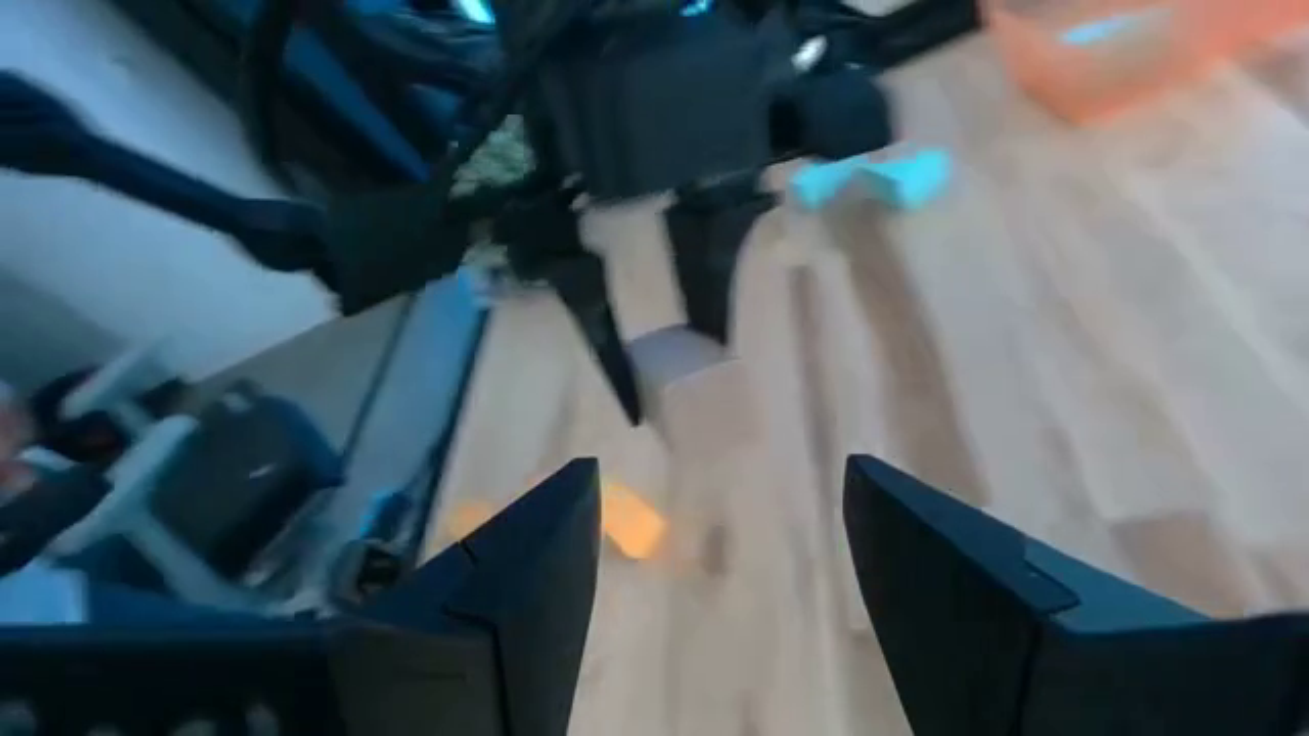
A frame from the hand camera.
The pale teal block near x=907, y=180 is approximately 3.9 cm in width.
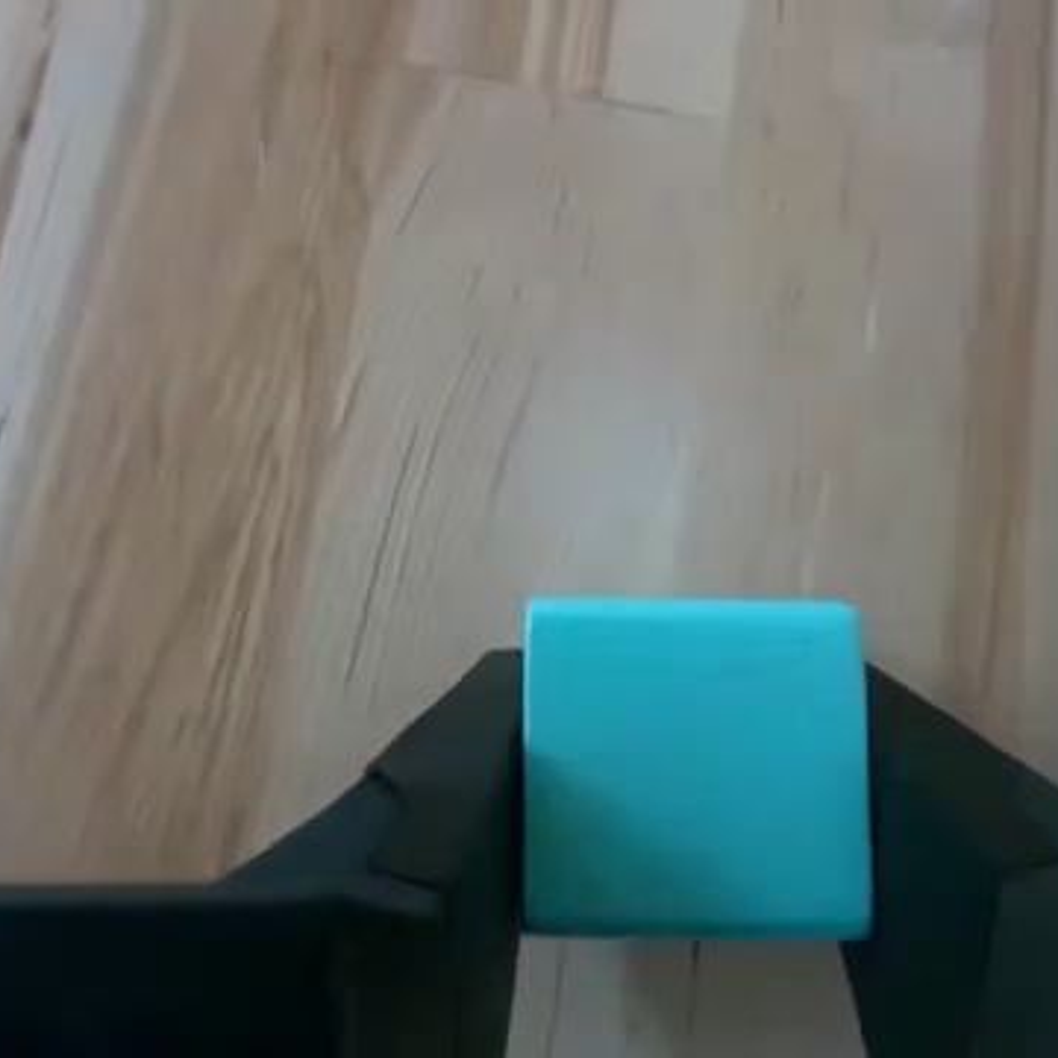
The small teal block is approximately 3.0 cm in width.
